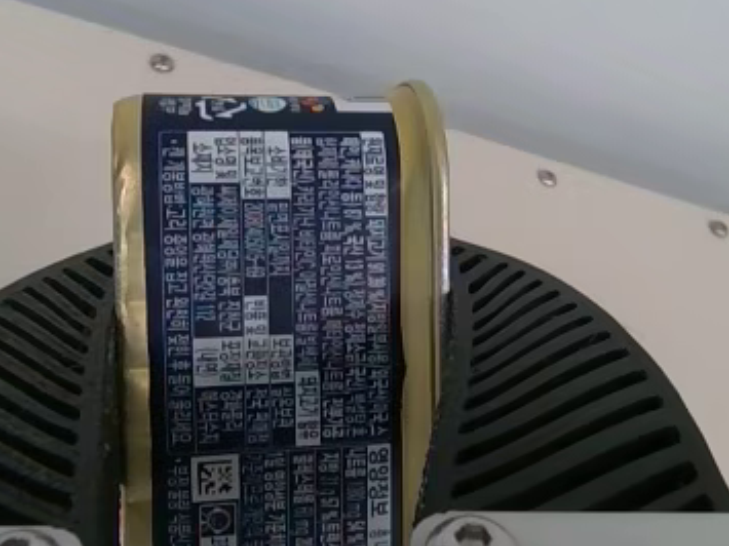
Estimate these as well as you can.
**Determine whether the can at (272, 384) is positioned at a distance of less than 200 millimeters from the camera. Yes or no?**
yes

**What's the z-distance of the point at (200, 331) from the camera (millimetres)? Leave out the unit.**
106

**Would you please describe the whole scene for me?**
A gold-coloured metal can with a dark navy label covered in Korean text is positioned between two black, ribbed gripper fingers. Behind it is a cream surface dotted with metal screws, with a pale grey area along the top right. Parts of the gripper's light-coloured hardware are visible at the bottom edge.

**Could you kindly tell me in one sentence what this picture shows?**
The picture shows a gold can with a dark blue, Korean-language label between the black ribbed fingers of a gripper.

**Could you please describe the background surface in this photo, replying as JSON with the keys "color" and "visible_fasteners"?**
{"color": "cream", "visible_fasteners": "metal screws"}

